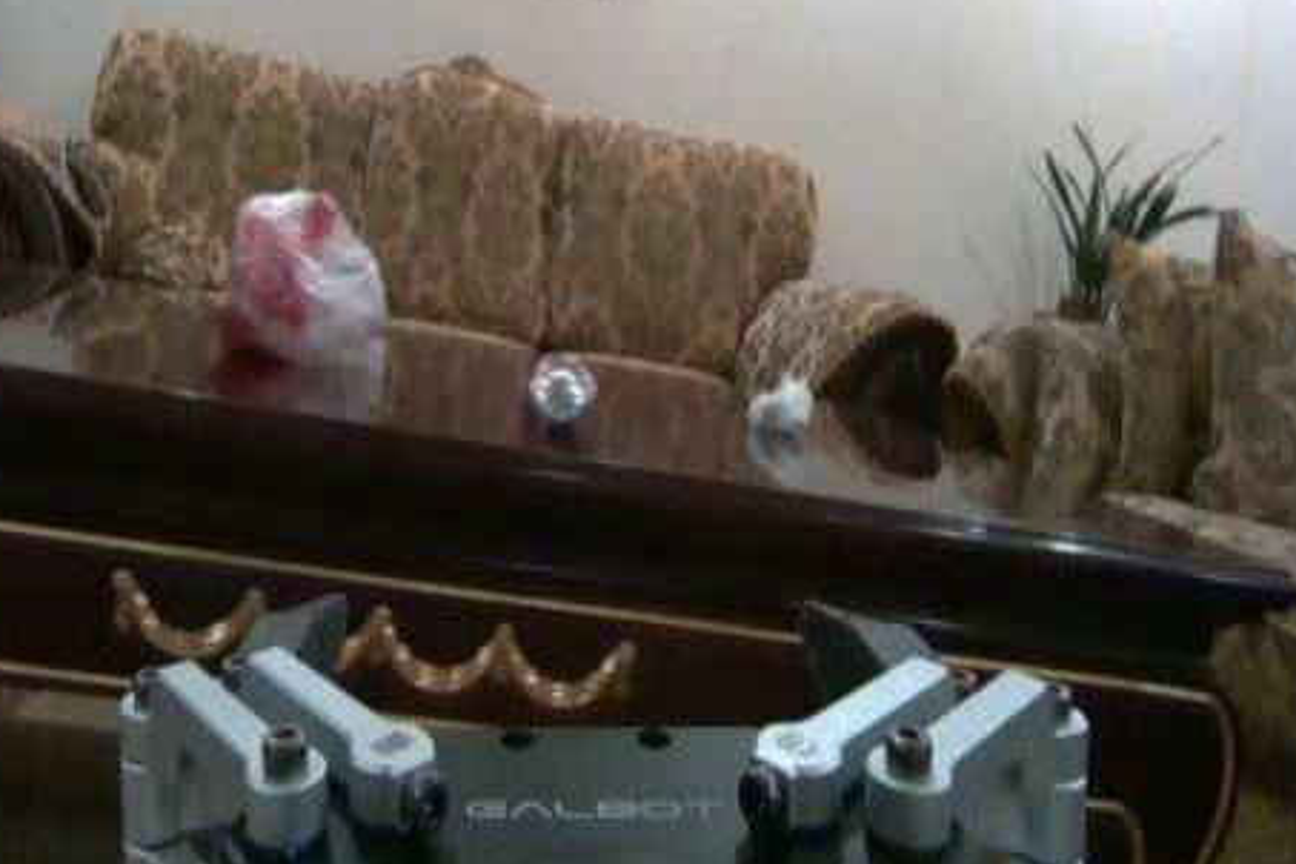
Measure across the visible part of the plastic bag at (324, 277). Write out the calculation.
True size ≈ 15.5 cm
Edges: (230, 277), (379, 277)
Size in pixels = 379 - 230 = 149 px
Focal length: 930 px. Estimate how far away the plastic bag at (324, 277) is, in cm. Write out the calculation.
Distance from the camera = focal length · true size / size in pixels = 930 · 15.5 / 149 = 96.7 cm
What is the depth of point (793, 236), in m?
2.680
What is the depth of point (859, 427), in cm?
133.1
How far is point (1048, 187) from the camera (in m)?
3.078
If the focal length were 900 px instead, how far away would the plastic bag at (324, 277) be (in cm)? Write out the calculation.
Distance from the camera = focal length · true size / size in pixels = 900 · 15.5 / 149 = 93.6 cm
